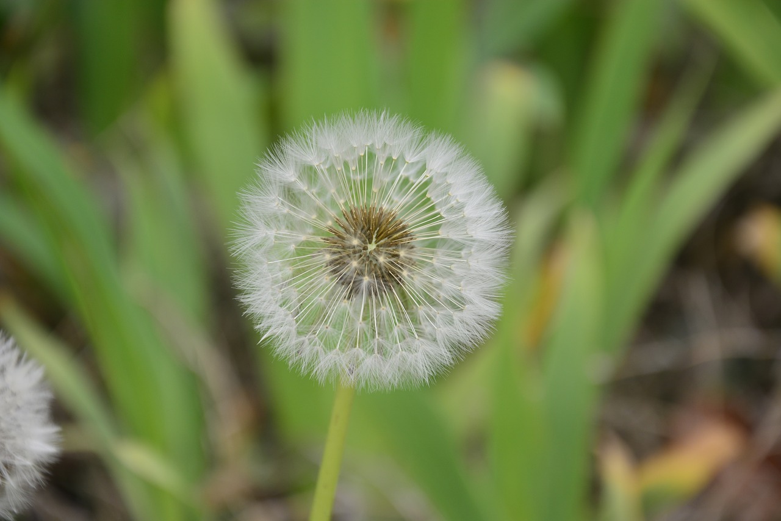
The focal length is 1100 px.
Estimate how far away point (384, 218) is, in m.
0.17
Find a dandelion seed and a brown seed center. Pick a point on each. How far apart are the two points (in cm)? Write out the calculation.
Dandelion seed: at (373, 251), depth ~ 16.8 cm
Brown seed center: at (370, 251), depth ~ 16.8 cm
Difference in the image plane ~ 0.0 cm
Depth difference = 16.8 - 16.8 = 0.0 cm
Straight-line distance = sqrt(difference in the image plane**2 + depth difference**2) = sqrt(0.0**2 + 0.0**2) = 0.0 cm
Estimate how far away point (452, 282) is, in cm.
18.3
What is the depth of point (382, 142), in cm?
19.4
